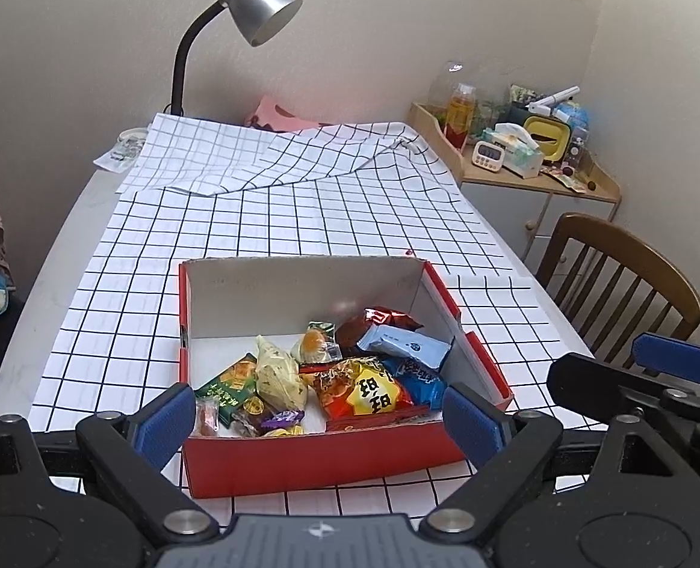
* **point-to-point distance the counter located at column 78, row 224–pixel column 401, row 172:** 67 centimetres
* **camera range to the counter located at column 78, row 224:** 64 centimetres
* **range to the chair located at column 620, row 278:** 103 centimetres
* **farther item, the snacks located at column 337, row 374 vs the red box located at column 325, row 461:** The snacks
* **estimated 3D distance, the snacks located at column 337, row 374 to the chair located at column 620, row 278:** 94 centimetres
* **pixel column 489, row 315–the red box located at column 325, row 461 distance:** 39 centimetres
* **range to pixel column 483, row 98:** 125 centimetres
